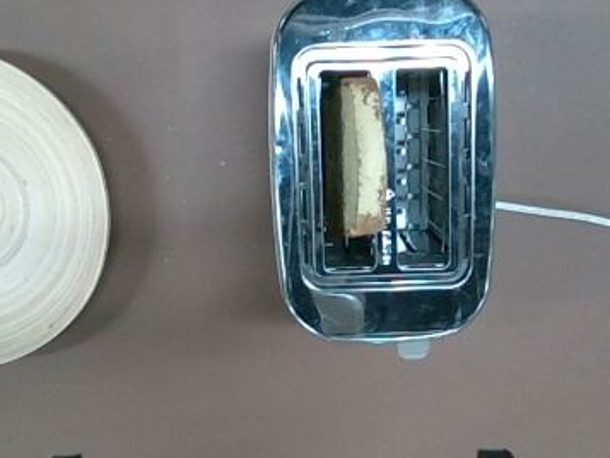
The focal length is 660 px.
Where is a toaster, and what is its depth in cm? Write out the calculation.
Location: (381, 67)
Edge pixels: (272, 169), (492, 169)
Size in the image = 492 − 272 = 220 px
Actual size ≈ 15.3 cm
Distance from the camera = focal length × actual size / size in the image = 660 × 15.3 / 220 = 45.9 cm
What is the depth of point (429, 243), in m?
0.529
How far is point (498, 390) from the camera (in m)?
0.668
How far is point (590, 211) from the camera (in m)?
0.639
